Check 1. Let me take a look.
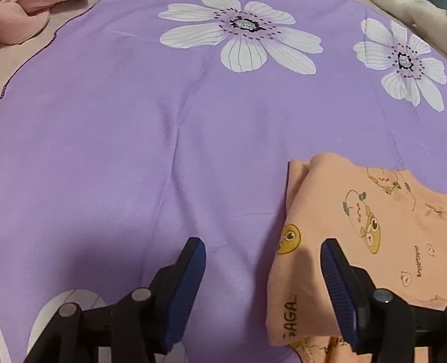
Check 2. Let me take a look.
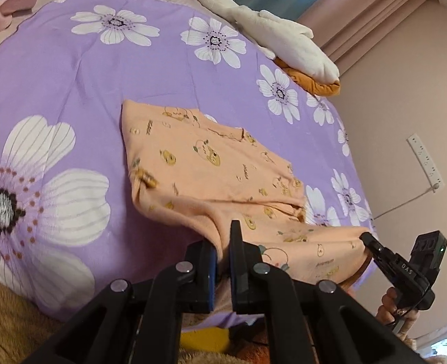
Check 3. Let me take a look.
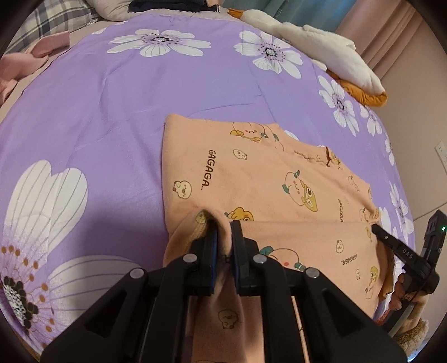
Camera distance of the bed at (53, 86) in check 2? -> 19.8 centimeters
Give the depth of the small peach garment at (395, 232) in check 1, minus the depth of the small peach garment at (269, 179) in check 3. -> 2.7 centimeters
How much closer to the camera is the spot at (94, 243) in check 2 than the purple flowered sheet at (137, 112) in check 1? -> 2.9 centimeters
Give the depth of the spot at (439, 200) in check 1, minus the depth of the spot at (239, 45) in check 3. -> -14.5 centimeters
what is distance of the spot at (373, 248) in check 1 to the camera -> 15.6 centimeters
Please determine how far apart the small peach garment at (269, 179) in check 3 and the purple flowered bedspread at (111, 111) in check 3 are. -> 16.6 centimeters
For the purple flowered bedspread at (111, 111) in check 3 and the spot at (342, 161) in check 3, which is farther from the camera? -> the spot at (342, 161) in check 3
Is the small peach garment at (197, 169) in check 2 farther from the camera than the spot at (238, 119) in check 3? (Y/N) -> Y
